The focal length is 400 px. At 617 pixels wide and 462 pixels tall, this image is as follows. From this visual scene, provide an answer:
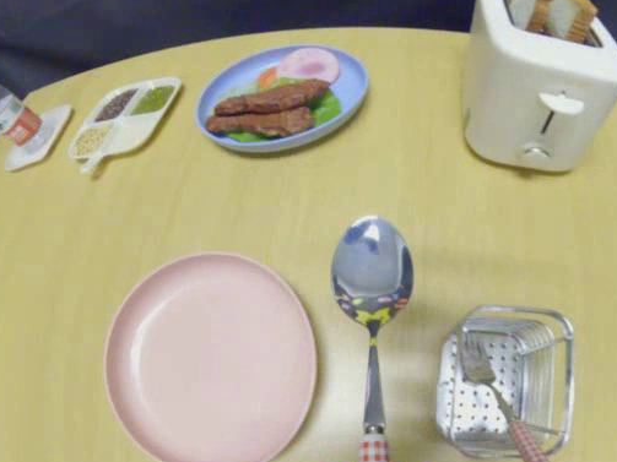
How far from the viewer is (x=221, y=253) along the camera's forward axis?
34.5 centimetres

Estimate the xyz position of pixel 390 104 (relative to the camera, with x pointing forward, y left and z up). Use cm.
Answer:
(44.1, -8.8, 17.5)

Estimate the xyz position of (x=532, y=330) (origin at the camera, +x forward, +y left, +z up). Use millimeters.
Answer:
(279, -184, -90)

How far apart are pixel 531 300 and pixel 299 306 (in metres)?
0.202

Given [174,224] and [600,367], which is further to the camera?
[174,224]

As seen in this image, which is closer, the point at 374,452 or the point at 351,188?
the point at 374,452

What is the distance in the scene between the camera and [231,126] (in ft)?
1.387

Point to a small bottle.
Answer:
(0, 110)

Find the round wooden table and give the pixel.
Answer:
(22,282)

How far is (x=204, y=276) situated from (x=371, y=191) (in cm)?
18.2

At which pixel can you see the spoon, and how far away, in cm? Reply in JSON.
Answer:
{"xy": [373, 277], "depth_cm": 16.0}

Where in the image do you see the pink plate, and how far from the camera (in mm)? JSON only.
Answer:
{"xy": [210, 362], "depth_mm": 320}

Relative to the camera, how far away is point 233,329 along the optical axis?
33.1 cm

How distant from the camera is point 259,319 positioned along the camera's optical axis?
12.99 inches

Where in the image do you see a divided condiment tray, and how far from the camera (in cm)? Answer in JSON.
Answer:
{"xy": [123, 119], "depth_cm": 49.6}

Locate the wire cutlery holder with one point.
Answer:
[505,381]

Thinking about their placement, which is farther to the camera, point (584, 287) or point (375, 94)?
point (375, 94)

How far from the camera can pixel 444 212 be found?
1.180 feet

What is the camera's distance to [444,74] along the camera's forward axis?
46.2 cm

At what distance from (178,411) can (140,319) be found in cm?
10.4

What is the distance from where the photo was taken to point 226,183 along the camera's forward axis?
1.370 feet

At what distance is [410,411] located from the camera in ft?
0.904

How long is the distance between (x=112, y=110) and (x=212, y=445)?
1.721 feet
